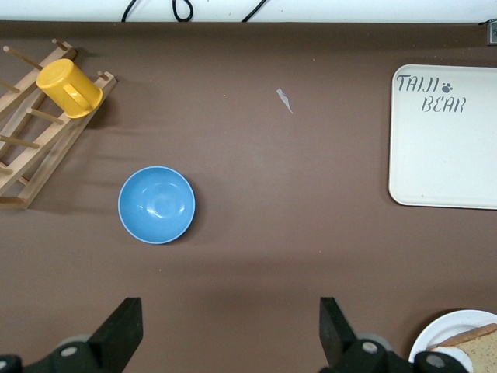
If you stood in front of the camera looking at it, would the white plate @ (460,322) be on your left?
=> yes
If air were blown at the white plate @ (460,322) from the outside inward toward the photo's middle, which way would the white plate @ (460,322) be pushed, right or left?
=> left
